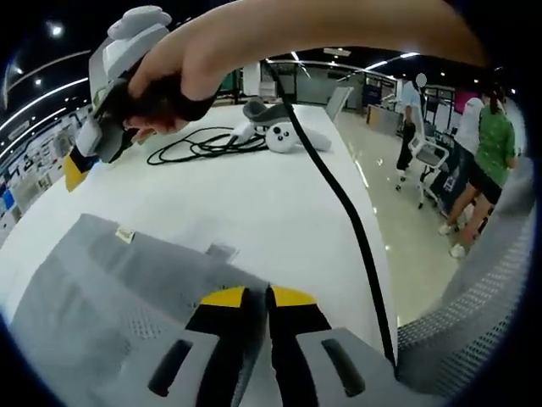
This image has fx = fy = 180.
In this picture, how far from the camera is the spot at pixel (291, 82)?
I'd say 505.0 cm.
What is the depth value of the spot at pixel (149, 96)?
10.4 cm.
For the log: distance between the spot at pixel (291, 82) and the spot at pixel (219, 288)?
Somewhere around 659.3 cm.
